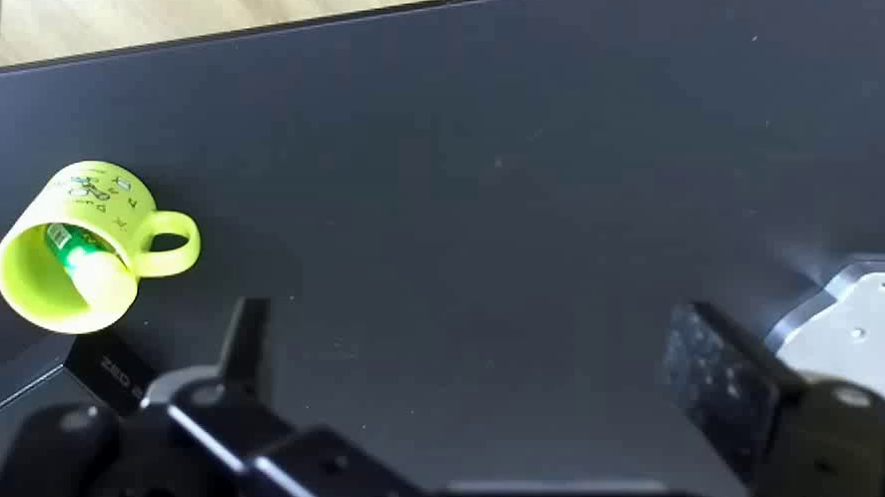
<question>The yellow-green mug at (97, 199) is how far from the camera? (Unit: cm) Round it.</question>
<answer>48 cm</answer>
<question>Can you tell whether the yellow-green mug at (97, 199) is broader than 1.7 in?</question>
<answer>yes</answer>
